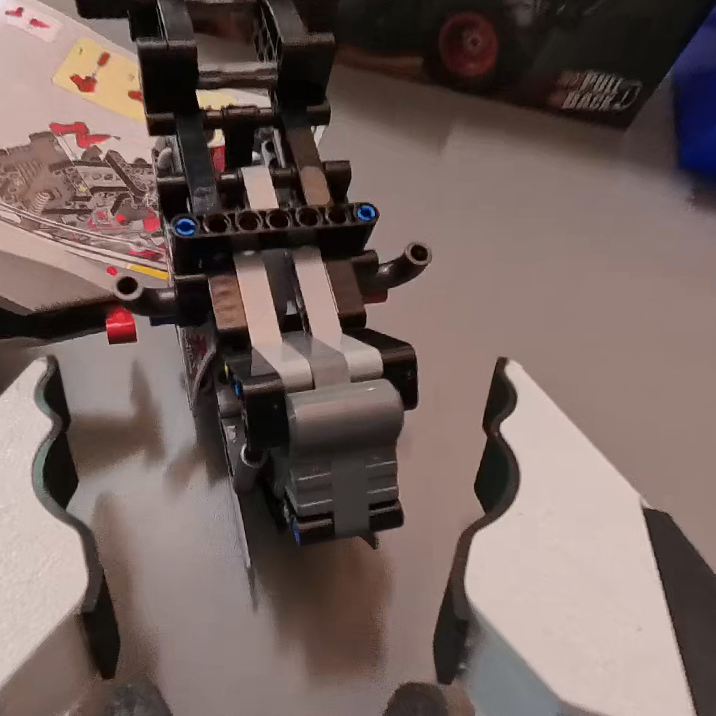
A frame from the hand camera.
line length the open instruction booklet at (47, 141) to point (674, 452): 29.7 cm.
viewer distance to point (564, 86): 32.7 cm.
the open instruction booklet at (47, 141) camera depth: 24.0 cm.
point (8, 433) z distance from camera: 8.9 cm.
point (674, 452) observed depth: 23.2 cm.
